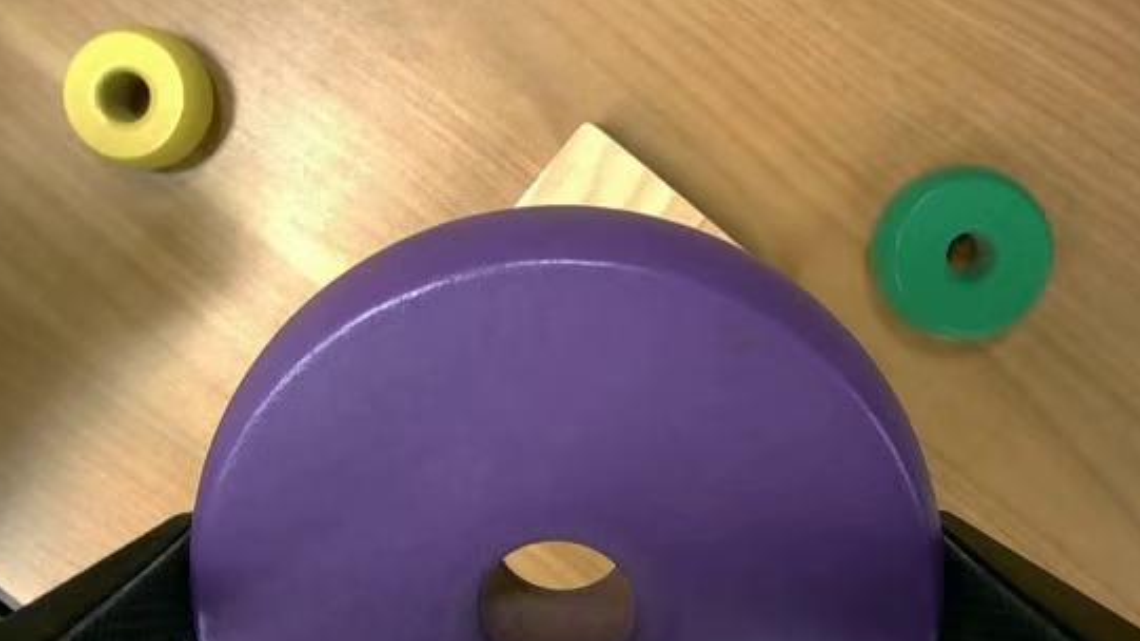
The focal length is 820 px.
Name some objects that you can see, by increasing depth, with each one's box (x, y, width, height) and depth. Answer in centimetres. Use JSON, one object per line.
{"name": "dark green ring", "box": [870, 167, 184, 172], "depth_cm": 27.7}
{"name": "yellow ring", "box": [63, 27, 150, 142], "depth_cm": 29.1}

